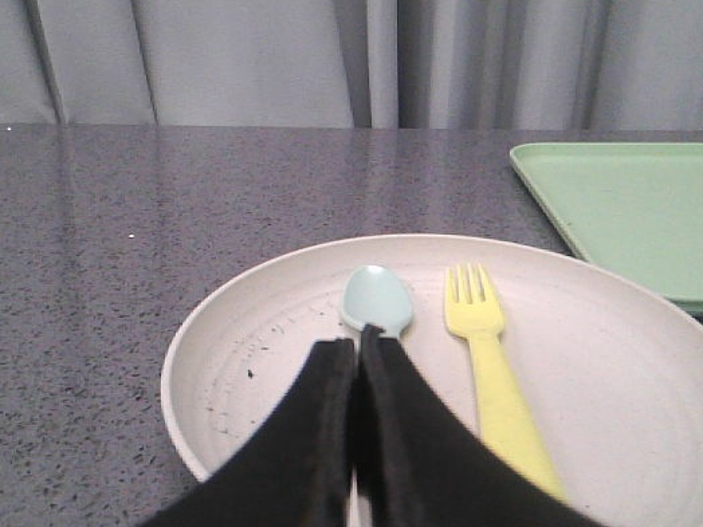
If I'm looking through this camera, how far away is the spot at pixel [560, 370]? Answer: Approx. 0.273 m
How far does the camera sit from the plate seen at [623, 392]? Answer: Approx. 0.257 m
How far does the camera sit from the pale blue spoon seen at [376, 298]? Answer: Approx. 0.306 m
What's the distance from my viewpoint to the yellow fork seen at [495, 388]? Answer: Approx. 0.247 m
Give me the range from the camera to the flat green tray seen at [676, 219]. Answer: Approx. 0.419 m
